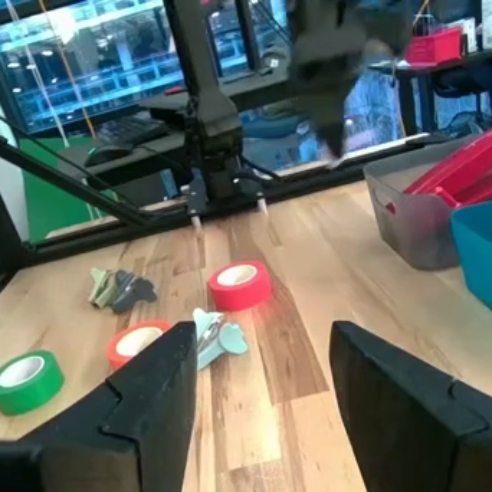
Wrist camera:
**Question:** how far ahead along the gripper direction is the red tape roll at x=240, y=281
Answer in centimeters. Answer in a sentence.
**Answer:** The red tape roll at x=240, y=281 lies ahead of the gripper tips, along the gripper axis, by 35.5 centimeters.

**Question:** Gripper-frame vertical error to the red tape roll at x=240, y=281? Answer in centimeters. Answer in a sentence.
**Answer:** The gripper's vertical error to the red tape roll at x=240, y=281, expressed in its own frame, is 13.8 centimeters down.

